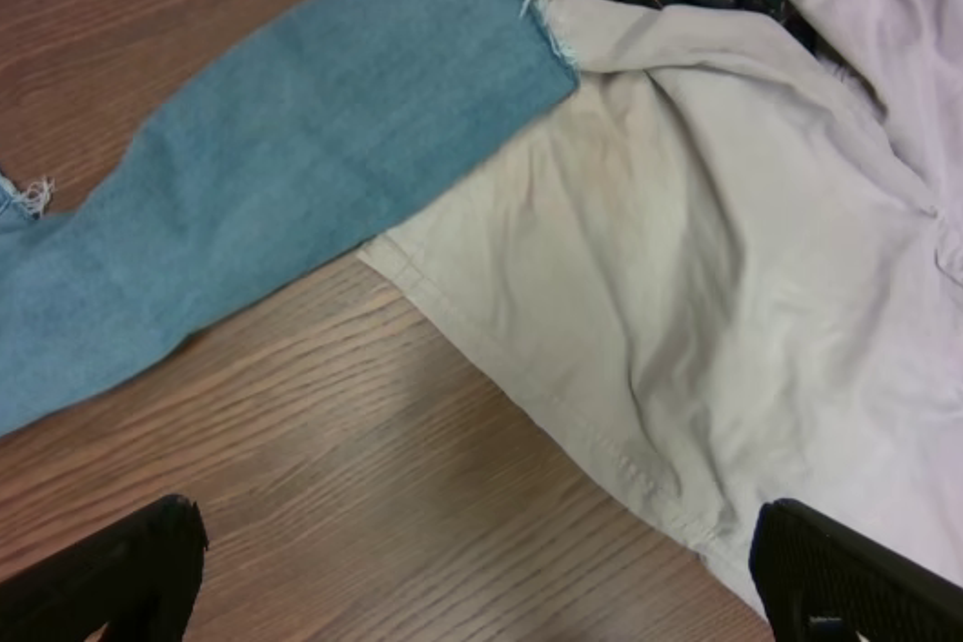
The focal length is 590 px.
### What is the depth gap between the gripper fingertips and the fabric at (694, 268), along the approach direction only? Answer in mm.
250

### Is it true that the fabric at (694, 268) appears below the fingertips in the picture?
no

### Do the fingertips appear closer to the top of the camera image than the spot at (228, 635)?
yes

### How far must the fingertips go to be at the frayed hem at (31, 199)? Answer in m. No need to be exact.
0.39

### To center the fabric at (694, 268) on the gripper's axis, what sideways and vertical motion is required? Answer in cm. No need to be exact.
right 12 / down 5

